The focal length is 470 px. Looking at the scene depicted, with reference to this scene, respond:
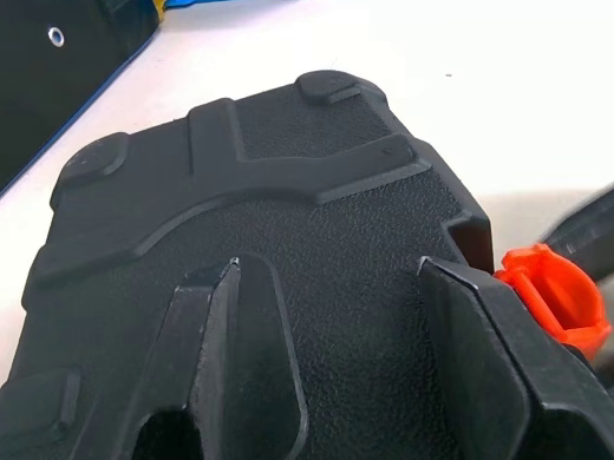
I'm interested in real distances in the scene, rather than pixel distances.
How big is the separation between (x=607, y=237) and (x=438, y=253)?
0.065 m

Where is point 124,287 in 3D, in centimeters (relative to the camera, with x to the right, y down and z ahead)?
(-4.7, 1.5, 11.9)

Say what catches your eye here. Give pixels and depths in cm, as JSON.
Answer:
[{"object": "case", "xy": [270, 225], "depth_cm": 12.0}]

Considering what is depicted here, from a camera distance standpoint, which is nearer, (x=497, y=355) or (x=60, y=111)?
(x=497, y=355)

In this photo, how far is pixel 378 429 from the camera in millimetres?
82

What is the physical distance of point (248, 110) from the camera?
0.536ft

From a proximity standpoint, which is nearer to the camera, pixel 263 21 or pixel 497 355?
pixel 497 355

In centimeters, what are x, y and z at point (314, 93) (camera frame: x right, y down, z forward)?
(0.2, -4.4, 15.5)

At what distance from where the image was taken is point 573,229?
139mm

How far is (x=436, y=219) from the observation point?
10.9 centimetres

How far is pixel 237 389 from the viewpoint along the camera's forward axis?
91 mm

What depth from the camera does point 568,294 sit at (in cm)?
10.0

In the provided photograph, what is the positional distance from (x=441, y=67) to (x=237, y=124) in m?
0.153

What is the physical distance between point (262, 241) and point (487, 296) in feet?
0.198

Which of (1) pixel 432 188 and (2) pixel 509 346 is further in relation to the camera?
(1) pixel 432 188

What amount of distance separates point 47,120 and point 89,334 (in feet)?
0.883

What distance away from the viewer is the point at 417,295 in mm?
98

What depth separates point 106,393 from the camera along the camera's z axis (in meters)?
0.059
